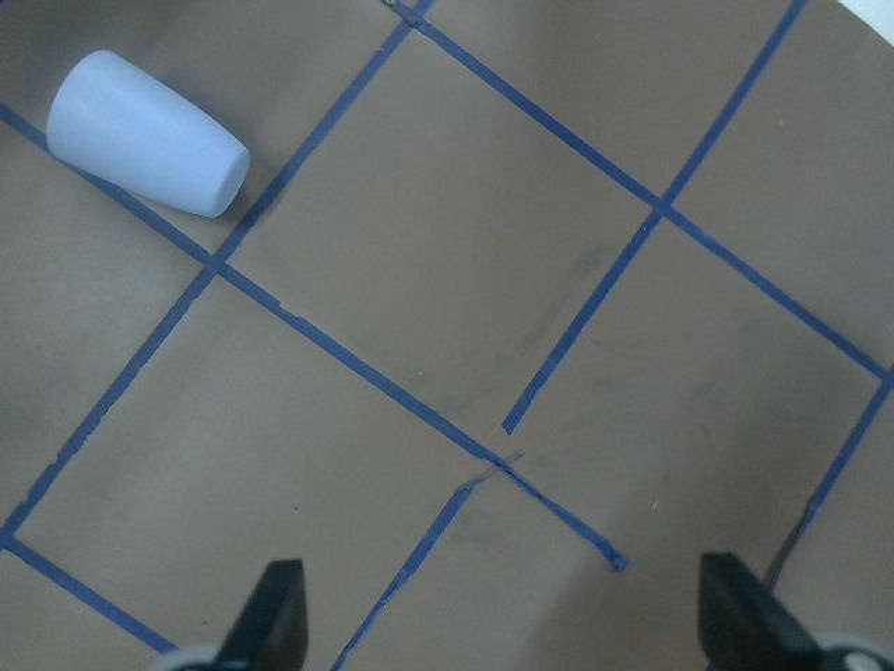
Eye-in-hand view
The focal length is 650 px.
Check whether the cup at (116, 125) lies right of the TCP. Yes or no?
no
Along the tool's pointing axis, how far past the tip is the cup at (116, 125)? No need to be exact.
That'd be 25 cm.
